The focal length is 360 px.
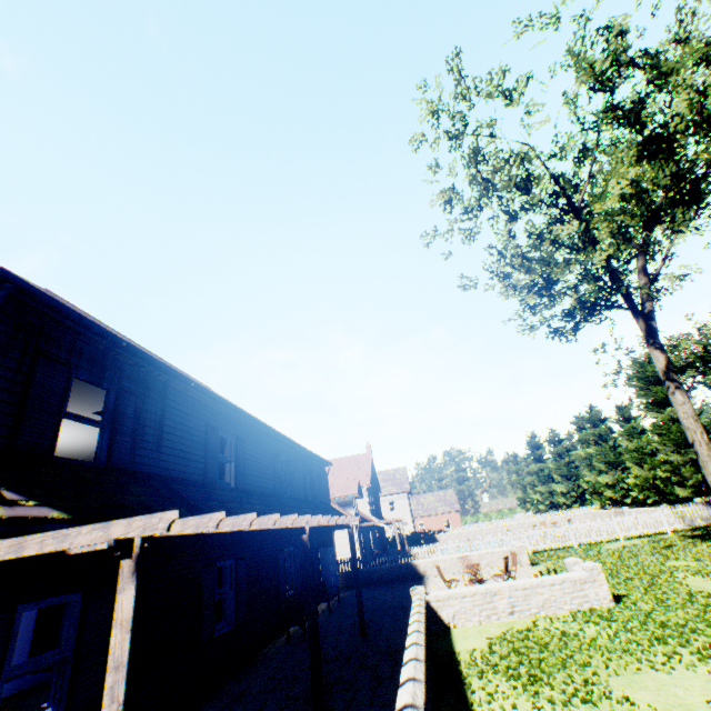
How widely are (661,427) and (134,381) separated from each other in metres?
38.7

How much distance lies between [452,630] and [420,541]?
42.3m

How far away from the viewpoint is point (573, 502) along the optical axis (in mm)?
48281

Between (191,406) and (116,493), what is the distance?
13.1 feet

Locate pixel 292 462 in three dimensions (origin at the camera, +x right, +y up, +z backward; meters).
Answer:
(-2.95, -5.03, -16.69)

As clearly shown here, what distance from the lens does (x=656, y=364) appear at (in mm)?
14922

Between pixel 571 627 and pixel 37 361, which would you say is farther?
pixel 571 627

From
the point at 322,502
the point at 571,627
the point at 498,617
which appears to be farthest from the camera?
the point at 322,502

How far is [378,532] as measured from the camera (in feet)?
132

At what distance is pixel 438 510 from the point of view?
71.4m

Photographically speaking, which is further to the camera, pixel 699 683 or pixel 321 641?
pixel 321 641

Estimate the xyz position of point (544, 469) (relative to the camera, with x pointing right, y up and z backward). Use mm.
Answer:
(30553, -18368, -57344)

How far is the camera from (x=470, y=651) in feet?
26.4

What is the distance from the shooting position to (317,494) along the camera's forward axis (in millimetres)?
20125

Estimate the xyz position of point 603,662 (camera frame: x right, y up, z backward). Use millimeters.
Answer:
(4731, -5853, -6773)

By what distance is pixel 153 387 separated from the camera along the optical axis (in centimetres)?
834

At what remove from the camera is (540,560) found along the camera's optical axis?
18625 millimetres

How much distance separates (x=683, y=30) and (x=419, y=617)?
20.4 m

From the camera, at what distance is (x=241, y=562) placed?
10477mm

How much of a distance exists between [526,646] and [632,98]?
72.4ft

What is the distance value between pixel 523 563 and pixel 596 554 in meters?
3.56

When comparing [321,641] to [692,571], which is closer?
[321,641]

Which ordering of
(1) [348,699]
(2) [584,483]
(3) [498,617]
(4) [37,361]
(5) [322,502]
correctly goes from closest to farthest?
(4) [37,361] < (1) [348,699] < (3) [498,617] < (5) [322,502] < (2) [584,483]
